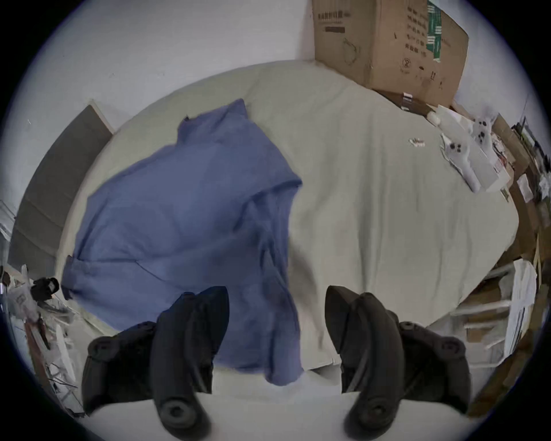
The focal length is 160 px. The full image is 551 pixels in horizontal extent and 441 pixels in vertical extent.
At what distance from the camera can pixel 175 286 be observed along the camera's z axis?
192 millimetres

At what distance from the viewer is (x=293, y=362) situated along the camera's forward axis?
11.9 cm

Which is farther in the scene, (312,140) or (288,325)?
(312,140)

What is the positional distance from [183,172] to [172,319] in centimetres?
30.3

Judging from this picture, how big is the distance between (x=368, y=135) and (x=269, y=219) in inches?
9.56

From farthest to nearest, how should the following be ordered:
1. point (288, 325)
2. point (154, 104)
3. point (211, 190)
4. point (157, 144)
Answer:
point (154, 104) → point (157, 144) → point (211, 190) → point (288, 325)

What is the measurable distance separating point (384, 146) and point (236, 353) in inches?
14.60

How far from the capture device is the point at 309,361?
0.119m

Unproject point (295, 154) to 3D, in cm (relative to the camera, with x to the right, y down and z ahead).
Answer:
(3.0, -10.3, 24.0)

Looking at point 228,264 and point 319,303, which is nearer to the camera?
point 319,303

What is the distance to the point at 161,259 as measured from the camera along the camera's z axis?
21.4 centimetres

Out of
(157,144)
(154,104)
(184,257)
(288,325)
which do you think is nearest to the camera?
(288,325)

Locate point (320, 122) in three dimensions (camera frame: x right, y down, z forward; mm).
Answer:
(88, -192, 275)

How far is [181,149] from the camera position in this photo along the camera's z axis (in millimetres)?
294

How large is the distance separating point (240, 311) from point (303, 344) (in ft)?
0.238

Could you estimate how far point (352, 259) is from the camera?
16.0cm

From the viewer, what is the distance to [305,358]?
0.398 feet

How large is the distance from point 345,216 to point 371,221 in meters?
0.034

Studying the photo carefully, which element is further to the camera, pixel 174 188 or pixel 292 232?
pixel 174 188

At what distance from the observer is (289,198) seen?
0.662ft

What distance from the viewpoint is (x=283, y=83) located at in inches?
16.22

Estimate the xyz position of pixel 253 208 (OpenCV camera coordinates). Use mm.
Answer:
(-30, -17, 220)

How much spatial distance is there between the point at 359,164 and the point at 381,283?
17.0 cm
